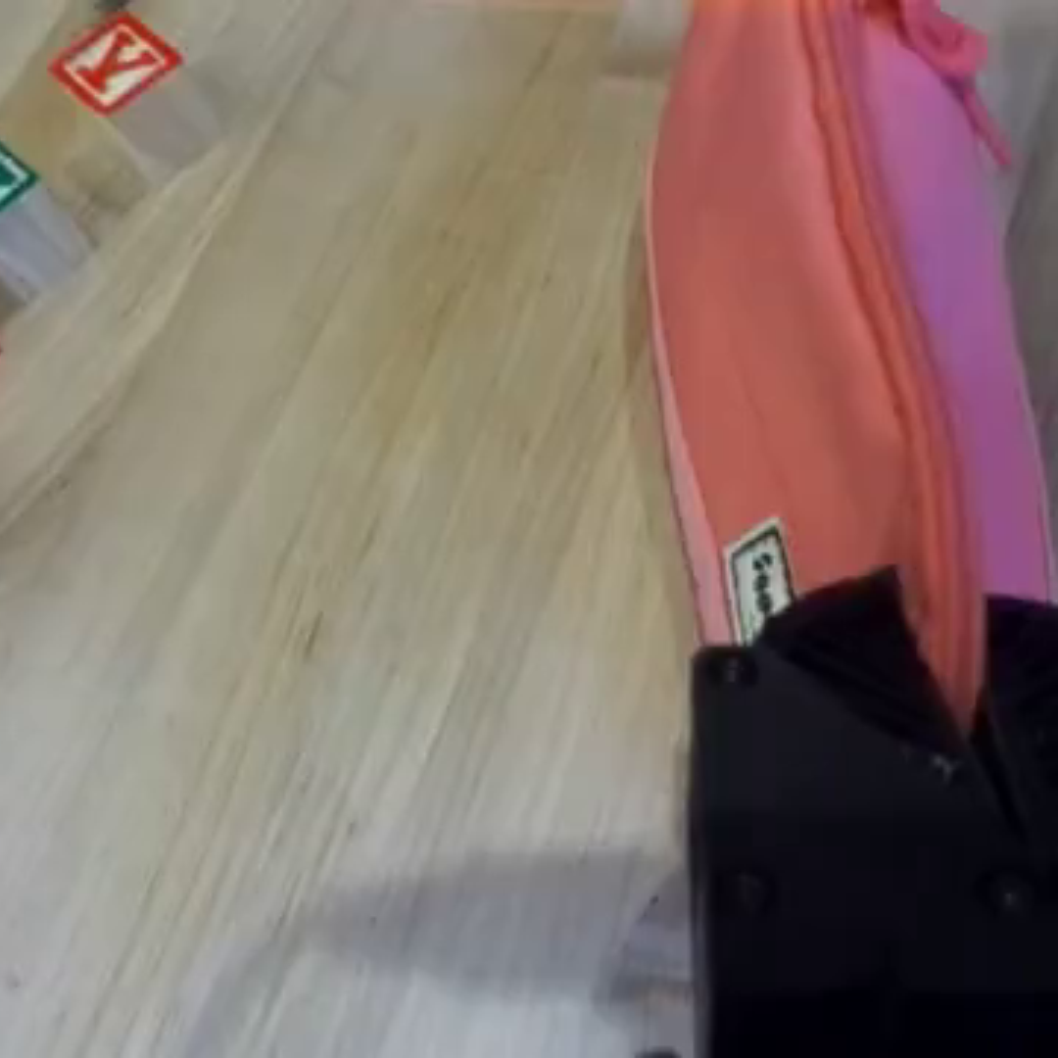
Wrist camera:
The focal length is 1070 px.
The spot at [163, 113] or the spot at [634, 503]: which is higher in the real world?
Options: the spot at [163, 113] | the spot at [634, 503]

the spot at [163, 113]

